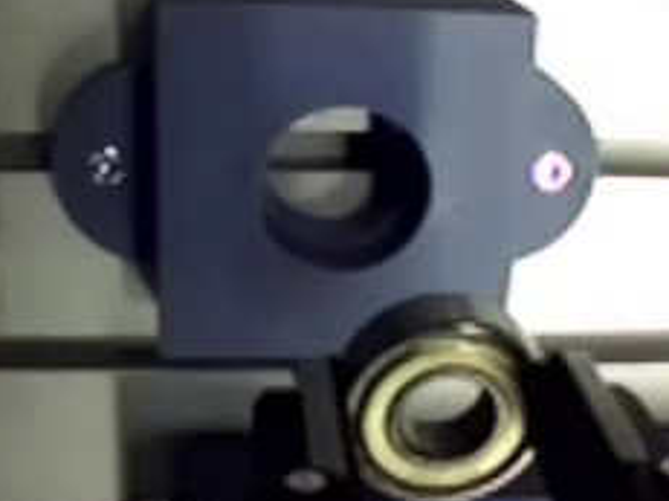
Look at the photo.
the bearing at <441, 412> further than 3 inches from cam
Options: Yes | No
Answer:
Yes
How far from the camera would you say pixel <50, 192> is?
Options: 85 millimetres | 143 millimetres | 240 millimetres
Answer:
240 millimetres
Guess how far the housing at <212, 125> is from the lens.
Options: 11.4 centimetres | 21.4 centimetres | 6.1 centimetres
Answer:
21.4 centimetres
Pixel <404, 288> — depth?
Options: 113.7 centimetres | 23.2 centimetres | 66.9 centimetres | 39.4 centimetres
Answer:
23.2 centimetres
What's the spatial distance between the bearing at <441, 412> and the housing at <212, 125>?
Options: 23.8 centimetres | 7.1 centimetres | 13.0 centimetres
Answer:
7.1 centimetres
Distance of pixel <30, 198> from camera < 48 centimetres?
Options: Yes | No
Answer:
Yes
